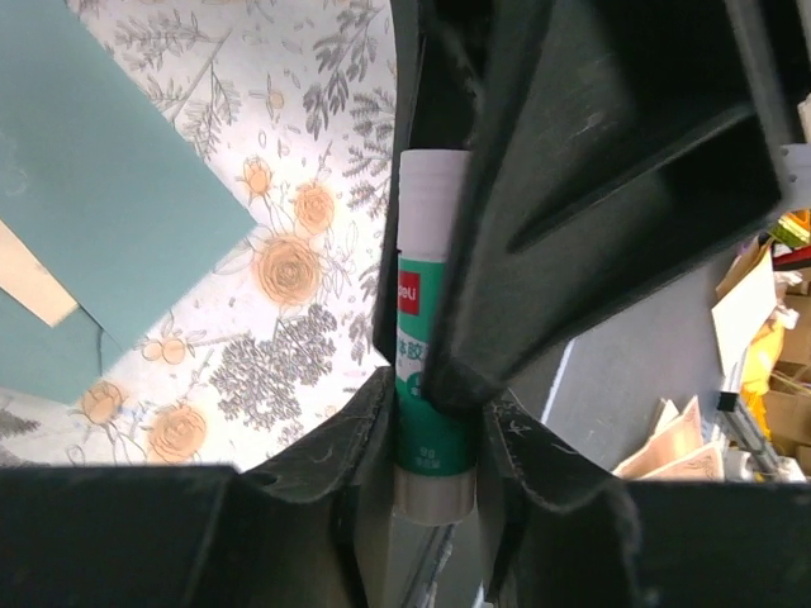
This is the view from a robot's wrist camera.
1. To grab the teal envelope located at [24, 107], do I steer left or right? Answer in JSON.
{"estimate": "left"}
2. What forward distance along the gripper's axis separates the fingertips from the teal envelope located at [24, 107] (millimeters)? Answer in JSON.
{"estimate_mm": 132}
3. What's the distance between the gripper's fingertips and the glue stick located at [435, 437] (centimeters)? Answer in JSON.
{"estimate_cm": 3.4}
